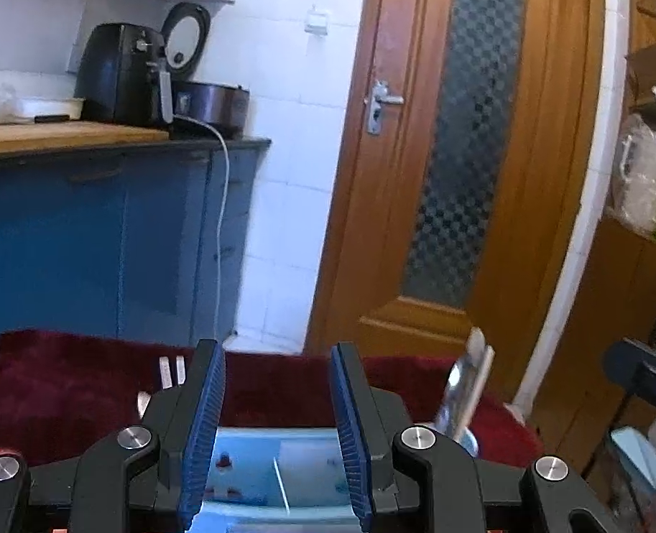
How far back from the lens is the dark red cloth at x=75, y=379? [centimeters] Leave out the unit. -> 38.7
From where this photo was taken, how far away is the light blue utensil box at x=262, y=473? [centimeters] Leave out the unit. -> 24.7
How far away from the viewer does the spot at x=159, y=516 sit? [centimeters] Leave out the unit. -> 6.3
